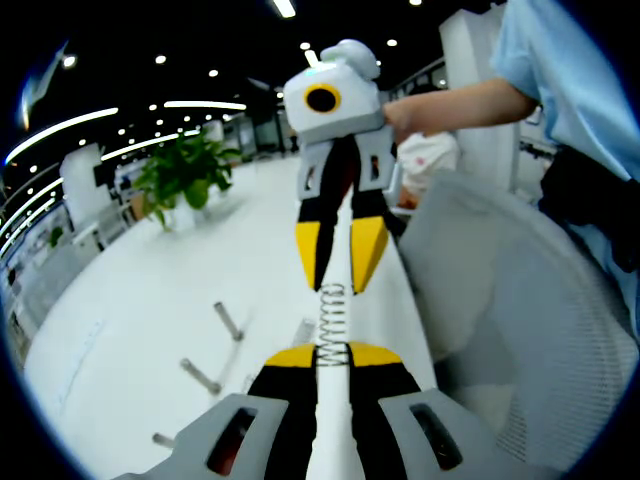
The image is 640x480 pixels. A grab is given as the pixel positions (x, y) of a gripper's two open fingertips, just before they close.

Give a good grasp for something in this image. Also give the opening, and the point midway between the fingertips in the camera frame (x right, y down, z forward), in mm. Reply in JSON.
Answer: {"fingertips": [[189, 376], [214, 379]], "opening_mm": 31, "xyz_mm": [-121, 129, 150]}

